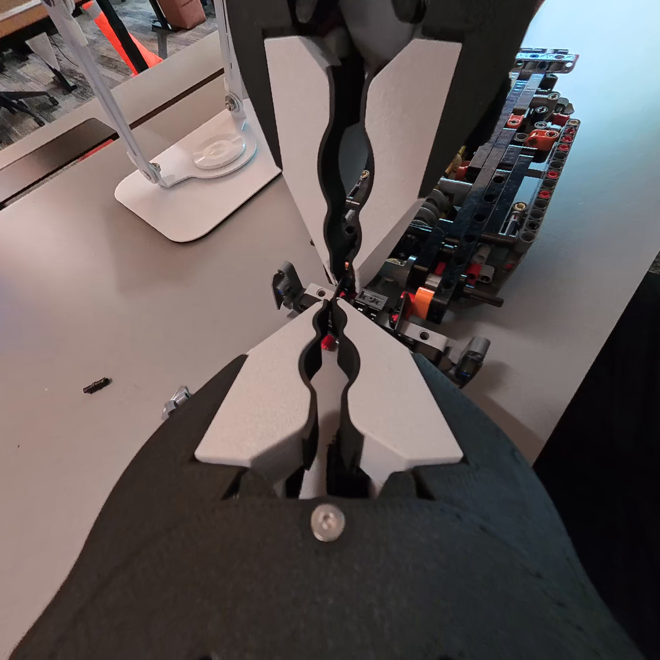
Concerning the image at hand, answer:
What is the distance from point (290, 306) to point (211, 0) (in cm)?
493.1

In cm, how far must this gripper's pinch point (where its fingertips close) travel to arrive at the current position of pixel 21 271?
34.4

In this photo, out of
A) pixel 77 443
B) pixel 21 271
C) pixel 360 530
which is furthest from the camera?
pixel 21 271

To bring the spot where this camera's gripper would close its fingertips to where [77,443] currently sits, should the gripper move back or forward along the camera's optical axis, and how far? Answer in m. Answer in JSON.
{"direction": "forward", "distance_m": 0.036}

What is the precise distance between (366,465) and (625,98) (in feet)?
1.368

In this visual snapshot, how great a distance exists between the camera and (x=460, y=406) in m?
0.076

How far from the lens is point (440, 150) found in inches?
3.56

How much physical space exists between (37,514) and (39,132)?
0.580 m

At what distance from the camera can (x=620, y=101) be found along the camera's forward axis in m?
0.262

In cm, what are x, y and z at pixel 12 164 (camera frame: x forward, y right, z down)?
(40.3, -46.1, -24.1)

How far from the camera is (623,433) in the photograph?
0.724 feet

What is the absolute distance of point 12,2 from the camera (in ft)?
0.475

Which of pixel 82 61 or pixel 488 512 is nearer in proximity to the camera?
pixel 488 512

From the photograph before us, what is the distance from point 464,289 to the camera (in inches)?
5.90

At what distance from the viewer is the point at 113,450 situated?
182 mm

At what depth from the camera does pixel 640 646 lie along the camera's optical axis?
16.1 cm

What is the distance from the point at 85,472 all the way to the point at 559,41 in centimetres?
62.7

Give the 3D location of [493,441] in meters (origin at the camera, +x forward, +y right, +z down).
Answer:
(0.067, 0.040, 0.027)

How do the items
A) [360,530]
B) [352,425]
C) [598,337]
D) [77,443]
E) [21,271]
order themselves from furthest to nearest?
[21,271]
[77,443]
[598,337]
[352,425]
[360,530]

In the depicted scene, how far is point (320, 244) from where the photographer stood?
13.6 cm

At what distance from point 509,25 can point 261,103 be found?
8.1cm

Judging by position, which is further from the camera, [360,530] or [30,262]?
[30,262]

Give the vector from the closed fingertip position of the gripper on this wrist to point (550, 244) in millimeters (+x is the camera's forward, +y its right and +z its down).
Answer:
(50, 161, -47)

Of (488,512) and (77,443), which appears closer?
(488,512)

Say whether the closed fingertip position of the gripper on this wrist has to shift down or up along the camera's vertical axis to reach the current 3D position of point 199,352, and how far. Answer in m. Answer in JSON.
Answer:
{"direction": "down", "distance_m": 0.032}

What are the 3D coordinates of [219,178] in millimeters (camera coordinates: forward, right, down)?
(299, -119, -163)

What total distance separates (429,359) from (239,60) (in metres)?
0.146
